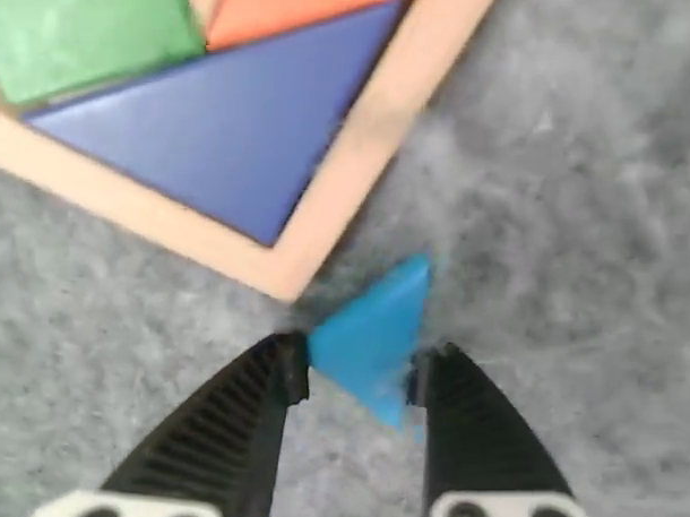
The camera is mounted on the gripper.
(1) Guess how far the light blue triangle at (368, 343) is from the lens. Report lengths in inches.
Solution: 4.5 inches
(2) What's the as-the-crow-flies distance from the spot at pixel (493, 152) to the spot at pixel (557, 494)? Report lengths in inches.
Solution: 2.4 inches
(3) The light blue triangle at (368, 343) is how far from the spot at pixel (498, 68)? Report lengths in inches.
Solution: 2.4 inches
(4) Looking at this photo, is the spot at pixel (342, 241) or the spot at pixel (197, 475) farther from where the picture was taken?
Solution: the spot at pixel (342, 241)
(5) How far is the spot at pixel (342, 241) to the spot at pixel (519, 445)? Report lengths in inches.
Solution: 2.1 inches
